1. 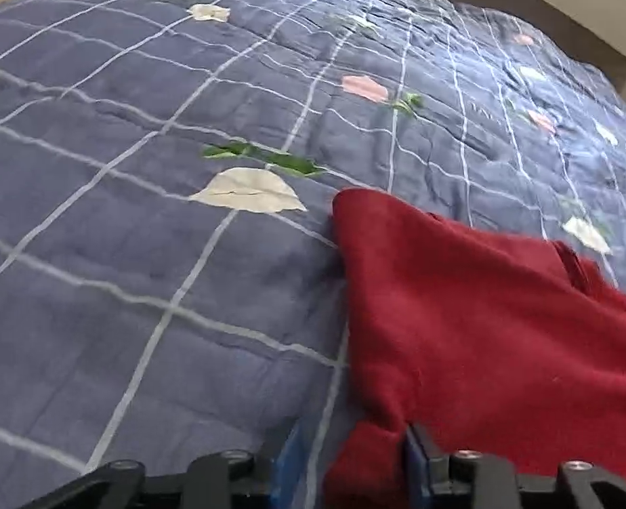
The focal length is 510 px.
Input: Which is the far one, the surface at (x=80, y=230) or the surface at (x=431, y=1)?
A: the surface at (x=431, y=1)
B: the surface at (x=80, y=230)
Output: A
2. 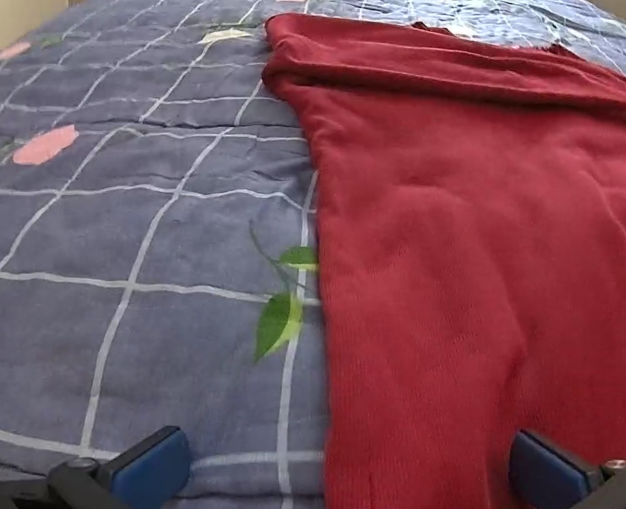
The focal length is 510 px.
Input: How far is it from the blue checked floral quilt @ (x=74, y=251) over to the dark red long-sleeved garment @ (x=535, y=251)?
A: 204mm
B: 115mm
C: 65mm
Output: A
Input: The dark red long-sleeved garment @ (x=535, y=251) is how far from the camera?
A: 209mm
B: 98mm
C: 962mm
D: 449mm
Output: A
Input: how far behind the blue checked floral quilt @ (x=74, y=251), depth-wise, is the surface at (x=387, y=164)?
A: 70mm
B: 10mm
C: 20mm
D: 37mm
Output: A
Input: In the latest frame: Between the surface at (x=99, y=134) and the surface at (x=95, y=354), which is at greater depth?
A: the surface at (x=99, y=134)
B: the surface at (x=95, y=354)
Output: A
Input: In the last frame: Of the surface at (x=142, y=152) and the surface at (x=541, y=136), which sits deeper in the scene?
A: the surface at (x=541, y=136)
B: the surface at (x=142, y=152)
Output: A
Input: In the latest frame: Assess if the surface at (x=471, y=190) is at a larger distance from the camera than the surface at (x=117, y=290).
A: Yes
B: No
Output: A
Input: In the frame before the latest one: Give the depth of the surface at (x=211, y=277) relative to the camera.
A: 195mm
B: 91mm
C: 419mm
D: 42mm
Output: A
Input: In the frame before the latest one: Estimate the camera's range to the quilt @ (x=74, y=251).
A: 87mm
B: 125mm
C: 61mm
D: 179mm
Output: D
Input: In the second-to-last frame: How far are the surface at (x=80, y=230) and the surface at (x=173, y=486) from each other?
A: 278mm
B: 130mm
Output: B
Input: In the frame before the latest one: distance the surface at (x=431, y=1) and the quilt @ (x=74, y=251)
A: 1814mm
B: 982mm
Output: B
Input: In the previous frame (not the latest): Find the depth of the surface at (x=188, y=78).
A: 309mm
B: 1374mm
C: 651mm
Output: A
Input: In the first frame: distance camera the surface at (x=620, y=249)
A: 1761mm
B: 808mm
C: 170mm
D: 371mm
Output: D
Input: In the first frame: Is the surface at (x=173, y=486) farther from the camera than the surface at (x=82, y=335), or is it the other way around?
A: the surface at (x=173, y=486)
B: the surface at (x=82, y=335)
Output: B
